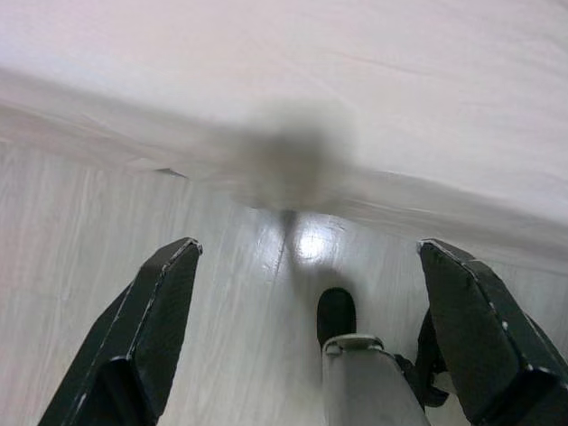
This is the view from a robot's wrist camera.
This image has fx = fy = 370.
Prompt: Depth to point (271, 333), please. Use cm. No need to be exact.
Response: Somewhere near 70 centimeters.

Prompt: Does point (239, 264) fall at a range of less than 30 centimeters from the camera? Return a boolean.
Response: false

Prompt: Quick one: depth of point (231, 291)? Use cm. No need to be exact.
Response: Estimated at 71 centimeters.

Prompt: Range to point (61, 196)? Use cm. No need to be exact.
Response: Point (61, 196) sits about 74 centimeters away.

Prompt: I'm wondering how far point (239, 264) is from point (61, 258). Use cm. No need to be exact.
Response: I'd say 36 centimeters.

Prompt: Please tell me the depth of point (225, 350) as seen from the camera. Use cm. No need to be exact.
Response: Depth: 70 centimeters.

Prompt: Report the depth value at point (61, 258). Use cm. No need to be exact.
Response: 73 centimeters.

